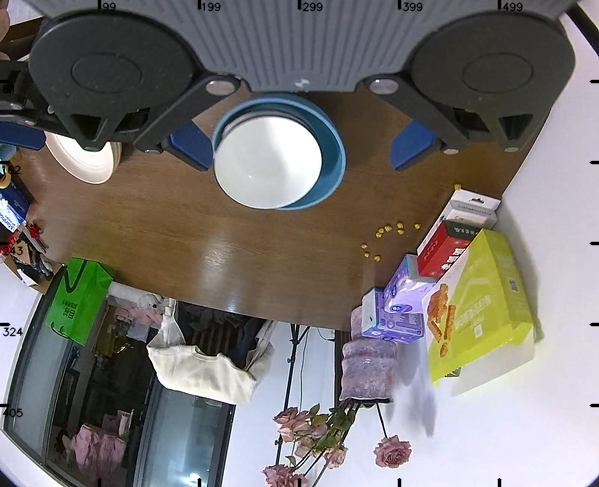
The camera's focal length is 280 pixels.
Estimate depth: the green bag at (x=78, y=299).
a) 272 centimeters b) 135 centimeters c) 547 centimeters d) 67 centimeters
d) 67 centimeters

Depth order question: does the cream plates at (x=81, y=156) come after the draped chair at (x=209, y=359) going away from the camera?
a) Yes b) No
b) No

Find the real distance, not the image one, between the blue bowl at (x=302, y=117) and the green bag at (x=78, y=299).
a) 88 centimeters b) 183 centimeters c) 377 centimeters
a) 88 centimeters

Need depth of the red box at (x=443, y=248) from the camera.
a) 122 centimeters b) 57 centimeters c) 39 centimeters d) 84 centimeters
c) 39 centimeters

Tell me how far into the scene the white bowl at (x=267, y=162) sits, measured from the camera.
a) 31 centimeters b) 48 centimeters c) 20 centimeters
a) 31 centimeters

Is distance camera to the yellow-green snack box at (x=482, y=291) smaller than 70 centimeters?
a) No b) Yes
b) Yes

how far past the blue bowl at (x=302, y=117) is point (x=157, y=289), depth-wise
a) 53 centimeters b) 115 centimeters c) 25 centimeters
a) 53 centimeters

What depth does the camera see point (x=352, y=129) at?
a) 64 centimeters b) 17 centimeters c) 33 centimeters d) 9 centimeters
c) 33 centimeters

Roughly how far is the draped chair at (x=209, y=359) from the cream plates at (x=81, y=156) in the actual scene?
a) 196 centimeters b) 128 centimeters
b) 128 centimeters

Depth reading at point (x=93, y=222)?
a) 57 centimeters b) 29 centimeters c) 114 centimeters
a) 57 centimeters

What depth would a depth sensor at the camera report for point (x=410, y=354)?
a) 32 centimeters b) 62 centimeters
b) 62 centimeters

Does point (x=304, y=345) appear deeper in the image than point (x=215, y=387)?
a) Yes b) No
a) Yes

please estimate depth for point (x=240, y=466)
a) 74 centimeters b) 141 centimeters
b) 141 centimeters

